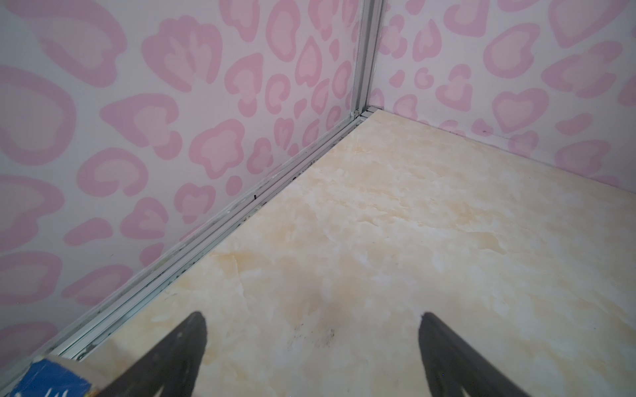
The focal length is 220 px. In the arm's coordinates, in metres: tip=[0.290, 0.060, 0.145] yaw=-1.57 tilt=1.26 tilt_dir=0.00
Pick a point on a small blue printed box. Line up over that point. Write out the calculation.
Small blue printed box: pixel (48, 378)
Spot straight below the gripper: (305, 383)
Gap right in the picture ~ -0.190 m
Gap up in the picture ~ -0.001 m
Picture right, in the arm's axes = (cos(yaw), sin(yaw)) = (cos(-1.57), sin(-1.57)) = (0.001, -1.000)
Picture up, in the arm's axes = (-sin(yaw), cos(yaw)) = (1.000, 0.001)
Move = gap right * picture right + gap up * picture up = -0.190 * (0.001, -1.000) + (-0.001) * (1.000, 0.001) = (-0.001, 0.190) m
Goal = tip + move = (0.290, 0.060) + (-0.001, 0.190) = (0.289, 0.250) m
Length of the move = sqrt((-0.001)**2 + 0.190**2) = 0.190 m
Lined up already (within 0.02 m)? 0.190 >= 0.02, so no
